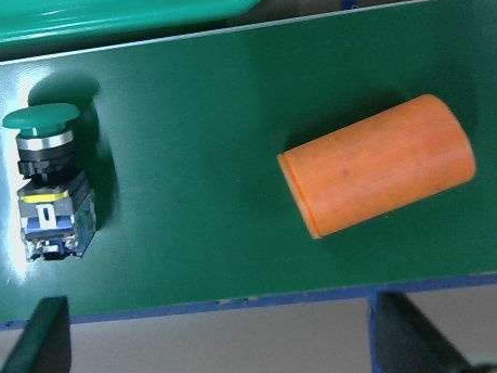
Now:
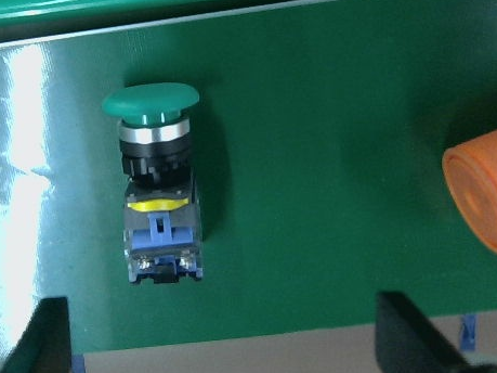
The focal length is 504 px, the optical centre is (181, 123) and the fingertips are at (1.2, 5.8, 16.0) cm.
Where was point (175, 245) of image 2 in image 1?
[58, 230]
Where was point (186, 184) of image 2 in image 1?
[69, 182]
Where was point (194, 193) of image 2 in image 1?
[79, 189]
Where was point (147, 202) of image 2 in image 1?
[33, 195]
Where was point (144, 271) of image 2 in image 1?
[38, 251]
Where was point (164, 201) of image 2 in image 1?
[46, 194]
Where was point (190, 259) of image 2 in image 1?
[72, 242]
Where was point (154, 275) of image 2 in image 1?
[45, 254]
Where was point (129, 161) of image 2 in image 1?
[21, 163]
